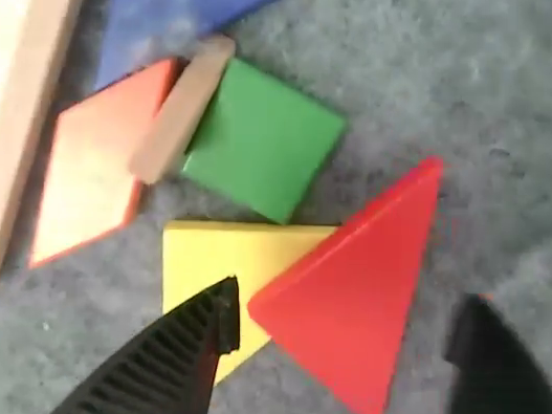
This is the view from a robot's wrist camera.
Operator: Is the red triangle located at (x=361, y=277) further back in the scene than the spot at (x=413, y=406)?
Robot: No
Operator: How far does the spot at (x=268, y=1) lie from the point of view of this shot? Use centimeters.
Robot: 12.8 cm
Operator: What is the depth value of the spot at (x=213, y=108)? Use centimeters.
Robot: 13.0 cm
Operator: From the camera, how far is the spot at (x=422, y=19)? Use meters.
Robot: 0.132 m
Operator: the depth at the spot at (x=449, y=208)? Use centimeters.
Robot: 14.7 cm
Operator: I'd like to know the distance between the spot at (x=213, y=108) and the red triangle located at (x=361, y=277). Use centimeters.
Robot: 6.3 cm
